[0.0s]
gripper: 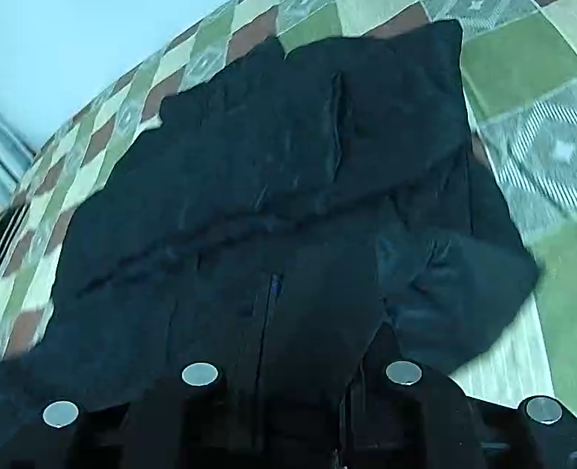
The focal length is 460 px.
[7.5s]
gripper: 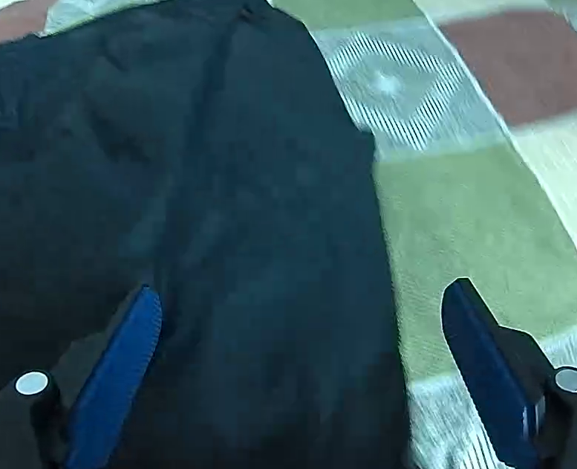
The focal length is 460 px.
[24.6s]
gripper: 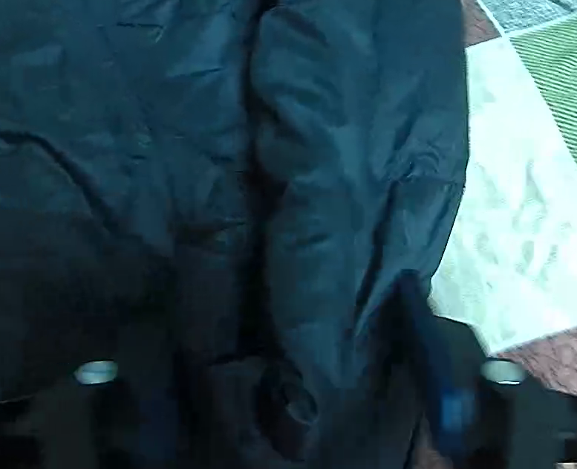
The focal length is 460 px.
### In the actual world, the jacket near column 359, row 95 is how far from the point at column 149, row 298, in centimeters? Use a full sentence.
The vector from the jacket near column 359, row 95 to the point at column 149, row 298 has a length of 7.6 cm.

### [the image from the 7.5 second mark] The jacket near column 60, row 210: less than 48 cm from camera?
Yes.

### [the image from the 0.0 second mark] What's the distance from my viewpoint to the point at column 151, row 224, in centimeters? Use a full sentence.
The camera depth at the point at column 151, row 224 is 43.2 cm.

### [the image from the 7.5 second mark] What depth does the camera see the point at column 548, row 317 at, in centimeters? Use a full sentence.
The camera sees the point at column 548, row 317 at a depth of 15.6 cm.

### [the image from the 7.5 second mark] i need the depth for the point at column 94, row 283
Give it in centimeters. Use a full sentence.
The point at column 94, row 283 lies at roughly 17.7 cm from the camera.

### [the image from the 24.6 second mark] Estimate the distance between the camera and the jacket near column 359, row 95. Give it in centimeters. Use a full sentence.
The depth of the jacket near column 359, row 95 is 11.6 cm.

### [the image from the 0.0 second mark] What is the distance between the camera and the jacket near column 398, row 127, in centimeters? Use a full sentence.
Along the camera's viewing axis, the jacket near column 398, row 127 is 30.6 cm out.

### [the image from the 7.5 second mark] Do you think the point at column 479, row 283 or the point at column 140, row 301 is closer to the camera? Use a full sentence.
Weighing the point at column 479, row 283 against the point at column 140, row 301 for camera distance, the nearer is the point at column 140, row 301.

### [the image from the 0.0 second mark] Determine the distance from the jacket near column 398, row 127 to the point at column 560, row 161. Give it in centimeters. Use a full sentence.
The vector from the jacket near column 398, row 127 to the point at column 560, row 161 has a length of 11.6 cm.

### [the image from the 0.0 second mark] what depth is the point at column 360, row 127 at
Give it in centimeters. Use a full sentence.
Along the camera's viewing axis, the point at column 360, row 127 is 32.8 cm out.

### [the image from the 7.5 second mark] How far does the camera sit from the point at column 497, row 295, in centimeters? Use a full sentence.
The camera sees the point at column 497, row 295 at a depth of 16.5 cm.

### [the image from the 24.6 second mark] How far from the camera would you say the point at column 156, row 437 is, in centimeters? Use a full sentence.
The distance between the lens and the point at column 156, row 437 is 7.4 cm.

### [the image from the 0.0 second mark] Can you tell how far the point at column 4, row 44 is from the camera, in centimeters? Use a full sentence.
The point at column 4, row 44 has a depth from the camera of 96.7 cm.

